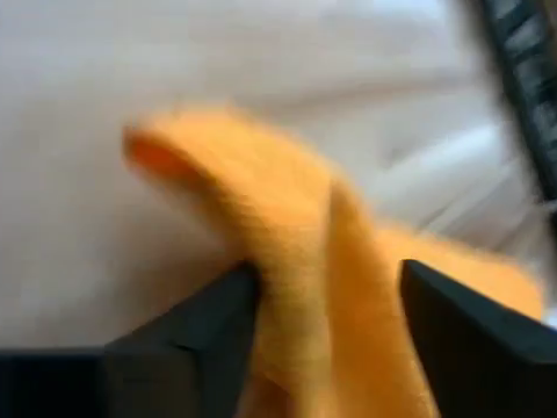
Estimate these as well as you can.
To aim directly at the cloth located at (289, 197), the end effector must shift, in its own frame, up.
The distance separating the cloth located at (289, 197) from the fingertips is 2.8 cm.
